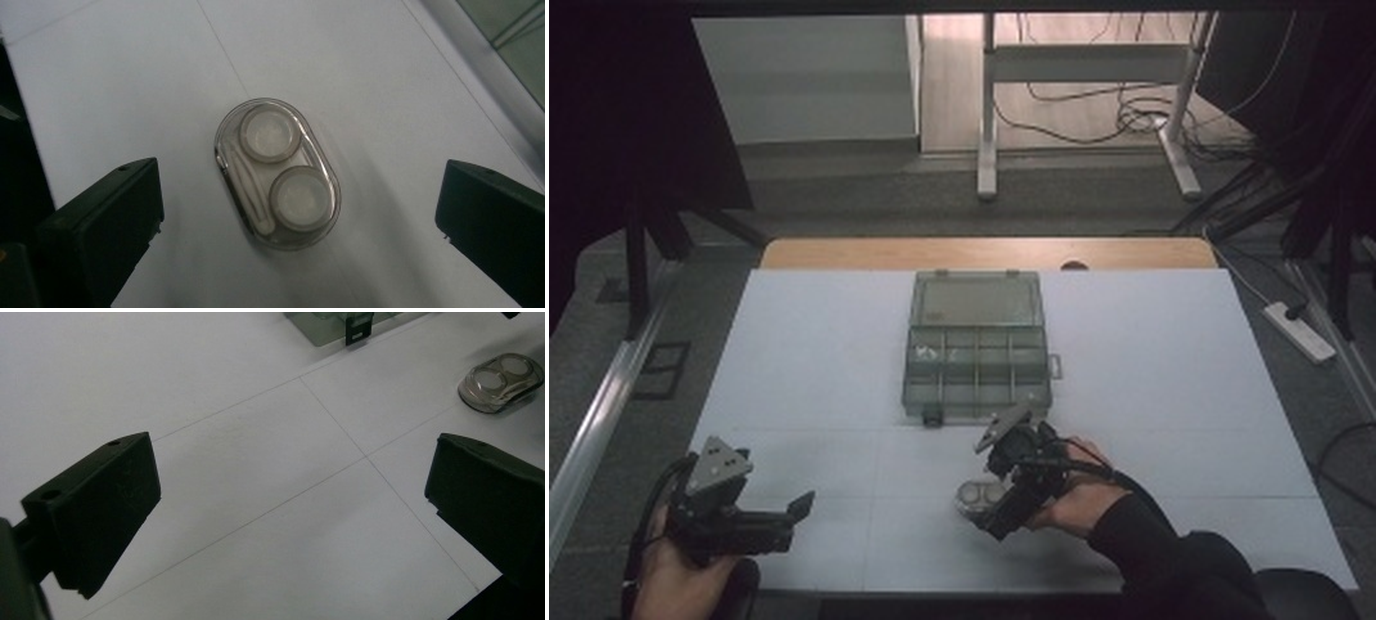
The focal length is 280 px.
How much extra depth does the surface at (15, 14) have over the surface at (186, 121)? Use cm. 2.1 cm
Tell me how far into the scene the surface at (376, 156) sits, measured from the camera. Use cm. 12.7 cm
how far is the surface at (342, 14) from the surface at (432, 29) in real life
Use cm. 4.5 cm
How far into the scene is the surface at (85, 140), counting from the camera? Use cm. 14.0 cm
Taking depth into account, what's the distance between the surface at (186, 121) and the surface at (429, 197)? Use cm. 11.7 cm
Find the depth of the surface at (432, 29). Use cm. 13.7 cm
